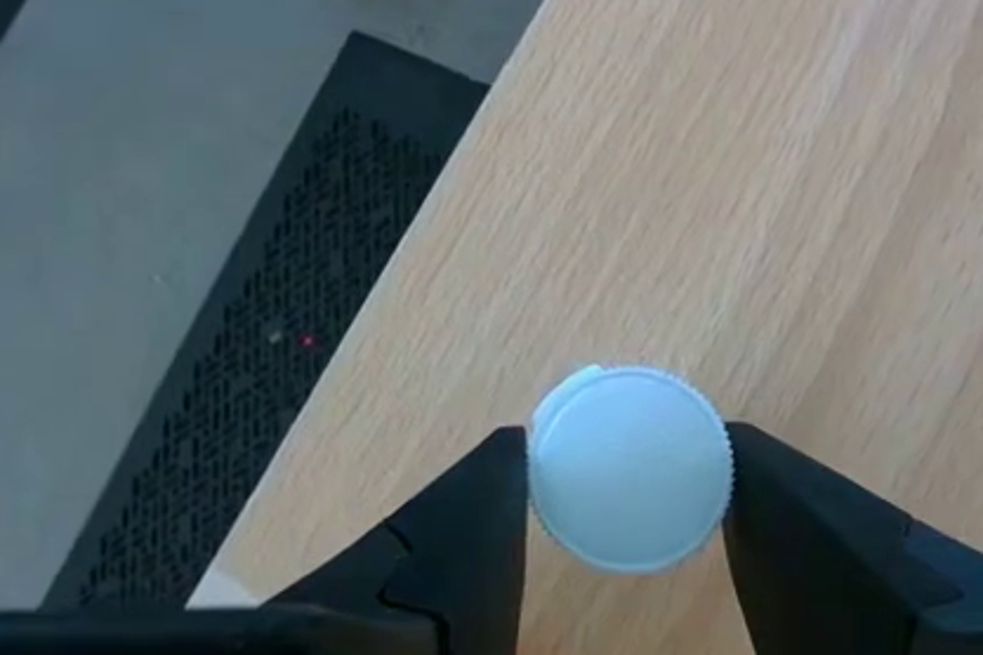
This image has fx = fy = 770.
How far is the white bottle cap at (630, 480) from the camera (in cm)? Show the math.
Real span ≈ 2.6 cm
Opposite edges: (630, 366), (630, 573)
Apparent span = 573 − 366 = 207 px
Distance from the camera = focal length × real span ÷ apparent span = 770 × 2.6 ÷ 207 = 9.7 cm
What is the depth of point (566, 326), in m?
0.166
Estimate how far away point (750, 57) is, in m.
0.171
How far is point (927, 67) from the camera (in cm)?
16.6
